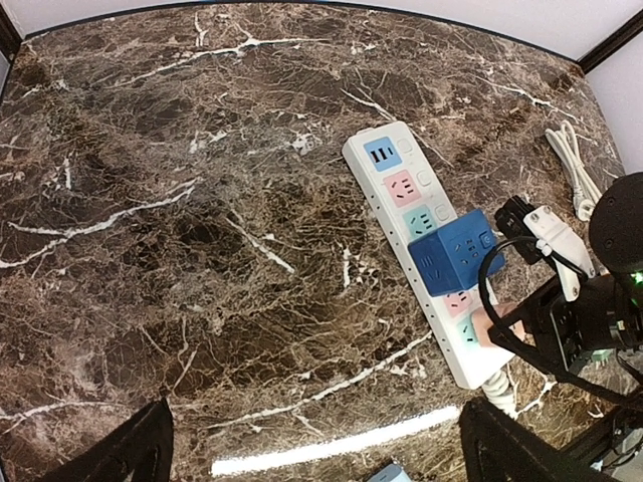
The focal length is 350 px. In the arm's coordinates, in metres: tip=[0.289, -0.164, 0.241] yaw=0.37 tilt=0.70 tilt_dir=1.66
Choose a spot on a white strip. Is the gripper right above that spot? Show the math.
White strip: pixel (380, 436)
Where the gripper would land: (264, 358)
Offset right in the picture ~ 0.118 m
Offset up in the picture ~ -0.089 m
Picture right, in the arm's axes = (cos(yaw), sin(yaw)) = (cos(0.37), sin(0.37)) = (0.932, 0.362)
Picture up, in the arm's axes = (-sin(yaw), cos(yaw)) = (-0.362, 0.932)
Move = offset right * picture right + offset up * picture up = 0.118 * (0.932, 0.362) + (-0.089) * (-0.362, 0.932) = (0.142, -0.040) m
Target = tip + move = (0.289, -0.164) + (0.142, -0.040) = (0.431, -0.204) m
Length of the move = sqrt(0.142**2 + (-0.040)**2) = 0.148 m
Lined up (within 0.02 m)? 0.148 >= 0.02, so no
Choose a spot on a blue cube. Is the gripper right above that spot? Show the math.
Blue cube: pixel (447, 256)
Where the gripper would land: (264, 358)
Offset right in the picture ~ 0.143 m
Offset up in the picture ~ 0.084 m
Picture right, in the arm's axes = (cos(yaw), sin(yaw)) = (cos(0.37), sin(0.37)) = (0.932, 0.362)
Picture up, in the arm's axes = (-sin(yaw), cos(yaw)) = (-0.362, 0.932)
Move = offset right * picture right + offset up * picture up = 0.143 * (0.932, 0.362) + 0.084 * (-0.362, 0.932) = (0.103, 0.130) m
Target = tip + move = (0.289, -0.164) + (0.103, 0.130) = (0.392, -0.034) m
Length of the move = sqrt(0.103**2 + 0.130**2) = 0.166 m
Lined up (within 0.02 m)? 0.166 >= 0.02, so no
